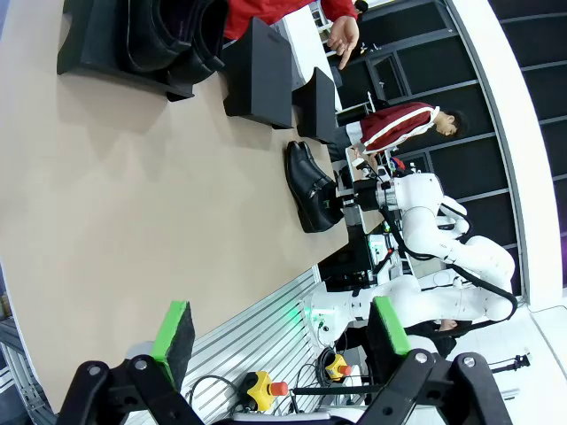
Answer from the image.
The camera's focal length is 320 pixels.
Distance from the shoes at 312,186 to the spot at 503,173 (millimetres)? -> 3919
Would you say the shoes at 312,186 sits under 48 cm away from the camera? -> nope
